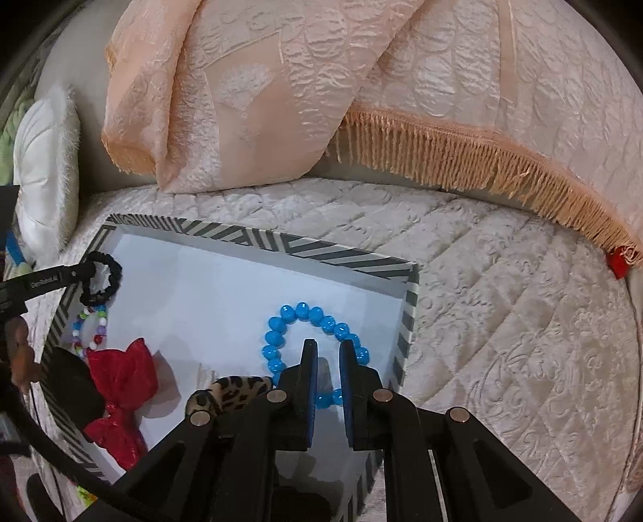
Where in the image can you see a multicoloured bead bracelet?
(91, 331)

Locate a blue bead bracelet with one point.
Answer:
(299, 333)

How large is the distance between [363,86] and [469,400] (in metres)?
0.212

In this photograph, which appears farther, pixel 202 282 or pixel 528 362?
pixel 202 282

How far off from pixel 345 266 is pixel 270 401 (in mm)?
97

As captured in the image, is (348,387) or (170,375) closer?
(348,387)

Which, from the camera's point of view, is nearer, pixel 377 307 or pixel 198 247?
pixel 377 307

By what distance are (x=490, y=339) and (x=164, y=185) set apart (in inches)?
15.27

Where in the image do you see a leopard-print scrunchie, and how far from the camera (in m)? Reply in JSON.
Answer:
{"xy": [237, 392], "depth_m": 0.095}

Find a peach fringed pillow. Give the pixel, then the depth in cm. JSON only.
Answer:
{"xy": [281, 80], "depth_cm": 13.2}

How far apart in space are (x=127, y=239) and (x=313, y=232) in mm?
232

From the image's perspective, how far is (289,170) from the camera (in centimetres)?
20.8

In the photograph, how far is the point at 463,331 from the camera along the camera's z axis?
140 millimetres

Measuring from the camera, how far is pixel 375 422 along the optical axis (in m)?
0.067

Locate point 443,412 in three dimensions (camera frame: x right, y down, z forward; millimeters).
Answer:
(70, 74, 119)

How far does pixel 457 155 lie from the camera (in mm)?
148

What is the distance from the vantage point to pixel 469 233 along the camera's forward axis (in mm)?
176

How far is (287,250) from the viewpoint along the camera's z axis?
0.515 ft

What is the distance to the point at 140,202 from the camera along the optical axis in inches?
11.17

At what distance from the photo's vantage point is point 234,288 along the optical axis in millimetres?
174

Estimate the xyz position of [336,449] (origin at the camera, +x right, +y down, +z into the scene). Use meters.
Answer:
(0.007, 0.092, 0.116)

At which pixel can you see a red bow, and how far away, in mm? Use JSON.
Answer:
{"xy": [125, 382], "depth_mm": 121}
